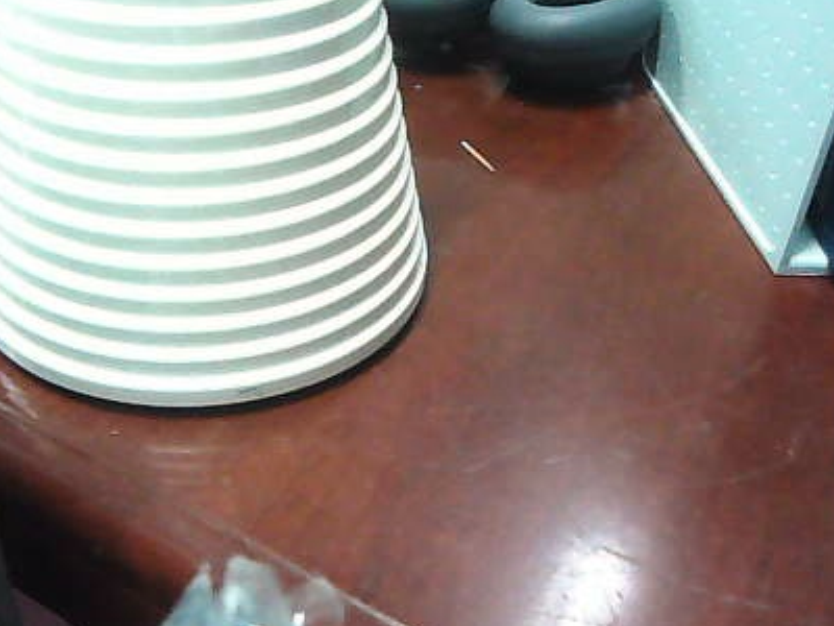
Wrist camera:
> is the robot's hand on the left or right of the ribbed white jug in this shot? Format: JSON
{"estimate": "right"}
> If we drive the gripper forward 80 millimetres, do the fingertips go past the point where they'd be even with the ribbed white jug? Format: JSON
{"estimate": false}
